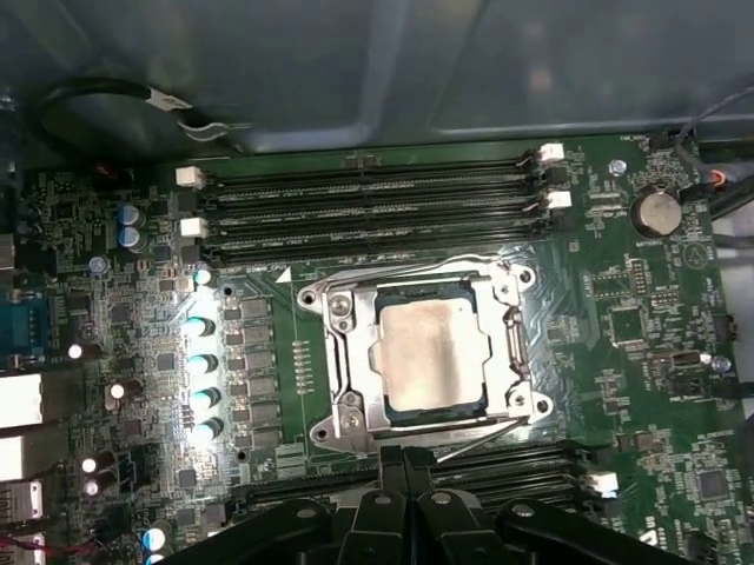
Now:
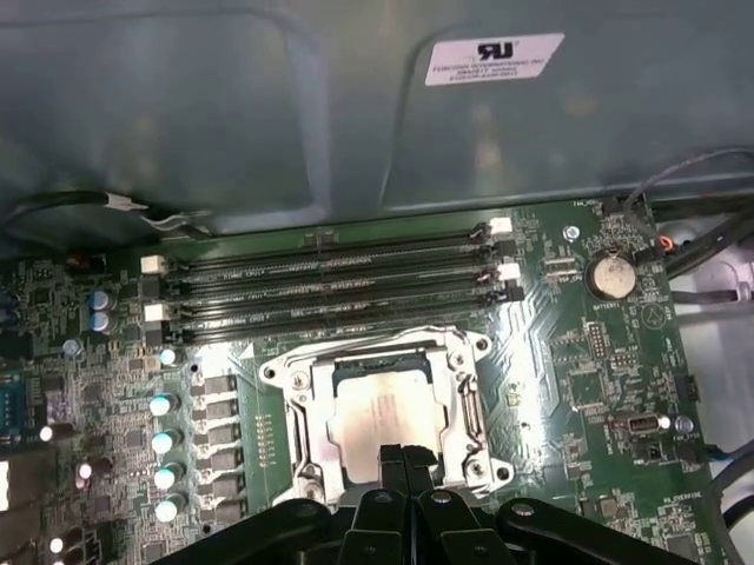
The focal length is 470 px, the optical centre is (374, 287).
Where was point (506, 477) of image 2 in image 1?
[545, 410]
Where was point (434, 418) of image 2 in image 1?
[478, 348]
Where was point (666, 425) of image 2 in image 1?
[707, 362]
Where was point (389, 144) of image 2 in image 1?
[463, 39]
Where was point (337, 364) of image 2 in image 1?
[379, 290]
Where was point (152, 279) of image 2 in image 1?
[187, 192]
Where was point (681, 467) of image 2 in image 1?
[716, 406]
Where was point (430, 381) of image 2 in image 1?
[475, 311]
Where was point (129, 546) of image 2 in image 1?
[161, 471]
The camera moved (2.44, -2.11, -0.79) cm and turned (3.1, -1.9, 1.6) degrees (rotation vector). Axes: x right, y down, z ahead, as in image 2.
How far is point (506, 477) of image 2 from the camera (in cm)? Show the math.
In image 1: (545, 410)
Lens distortion: small
Without the rotation = (545, 410) rotated by (-3.1, 1.9, -1.6) degrees = (570, 434)
Shift in x = 570 - 506 = 64 px
Pixels from centre = 570 - 374 = 196 px
Depth = (focal length * move right - pixels from centre * move ahead) / shift = (470 * 2.44 - 196 * (-0.79)) / 64 = (1146.8 - (-154.84)) / 64 = 1301.64 / 64 = 20.3 cm
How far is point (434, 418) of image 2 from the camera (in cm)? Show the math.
In image 1: (478, 348)
Lens distortion: small
Without the rotation = (478, 348) rotated by (-3.1, 1.9, -1.6) degrees = (497, 371)
Shift in x = 497 - 434 = 63 px
Pixels from centre = 497 - 374 = 123 px
Depth = (focal length * move right - pixels from centre * move ahead) / shift = (470 * 2.44 - 123 * (-0.79)) / 63 = (1146.8 - (-97.17)) / 63 = 1243.97 / 63 = 19.7 cm
